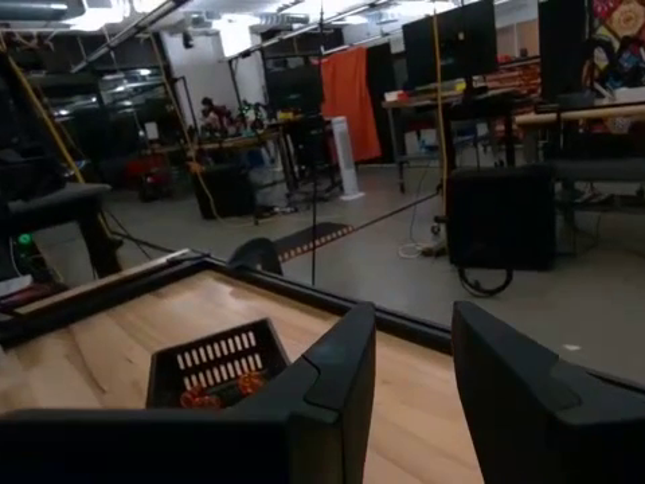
**Question:** How far is point (231, 166) from me, looking through this camera (m)?
**Answer:** 4.74

**Question:** How far does the camera sit from point (350, 287) (m)?
**Answer:** 2.58

**Question:** Compute the depth of point (445, 81) in camera coordinates. Give it in m.
**Answer:** 2.60

